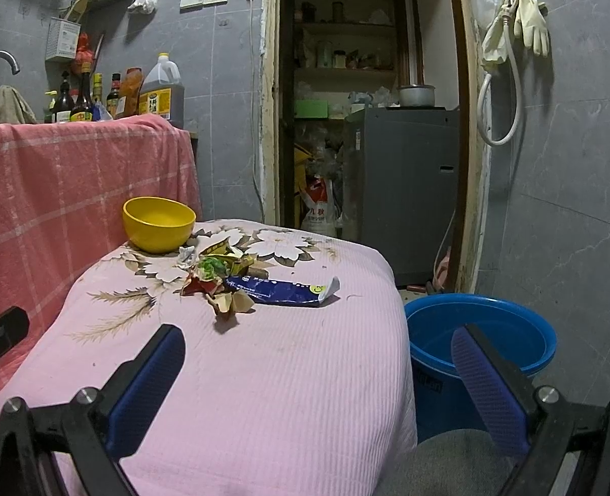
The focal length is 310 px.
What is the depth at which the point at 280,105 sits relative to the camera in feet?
3.148

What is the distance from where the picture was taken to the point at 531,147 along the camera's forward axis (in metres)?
0.756

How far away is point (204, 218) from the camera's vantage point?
986mm

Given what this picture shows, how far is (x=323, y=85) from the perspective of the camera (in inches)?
80.22

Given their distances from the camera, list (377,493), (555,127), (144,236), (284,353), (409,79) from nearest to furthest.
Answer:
(377,493), (284,353), (144,236), (555,127), (409,79)

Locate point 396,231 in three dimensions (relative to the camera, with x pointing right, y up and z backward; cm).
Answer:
(41.2, 7.3, -136.7)

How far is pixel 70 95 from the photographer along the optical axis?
0.696 m

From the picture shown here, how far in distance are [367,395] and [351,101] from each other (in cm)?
222.5

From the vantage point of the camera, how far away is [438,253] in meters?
1.339

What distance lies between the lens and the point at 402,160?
1.269 meters

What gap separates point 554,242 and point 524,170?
10.77 inches

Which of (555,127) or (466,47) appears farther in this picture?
(466,47)

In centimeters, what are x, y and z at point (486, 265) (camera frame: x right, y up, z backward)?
(66.5, -6.7, -100.9)

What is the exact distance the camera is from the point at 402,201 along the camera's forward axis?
132.3cm

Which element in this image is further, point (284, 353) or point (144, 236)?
point (144, 236)

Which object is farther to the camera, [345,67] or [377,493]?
[345,67]

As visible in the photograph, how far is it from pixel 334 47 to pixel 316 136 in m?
0.724

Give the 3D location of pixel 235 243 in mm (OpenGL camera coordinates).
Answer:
(-124, 7, -549)

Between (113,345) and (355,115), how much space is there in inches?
55.00

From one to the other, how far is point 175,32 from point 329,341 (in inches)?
41.59

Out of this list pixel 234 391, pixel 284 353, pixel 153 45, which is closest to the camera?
pixel 234 391

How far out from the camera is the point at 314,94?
6.735 ft

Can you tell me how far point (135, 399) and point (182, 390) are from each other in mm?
185
